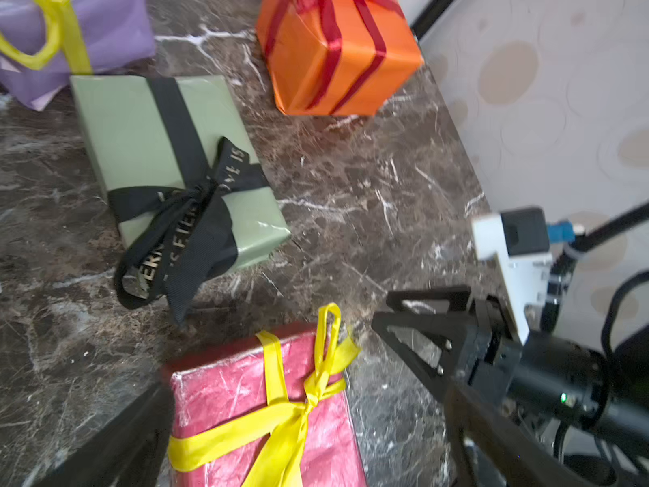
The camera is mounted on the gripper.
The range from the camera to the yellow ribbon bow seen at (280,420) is 20.2 centimetres.
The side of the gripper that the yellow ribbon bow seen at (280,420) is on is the left.
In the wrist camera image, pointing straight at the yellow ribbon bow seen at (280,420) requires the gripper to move down.
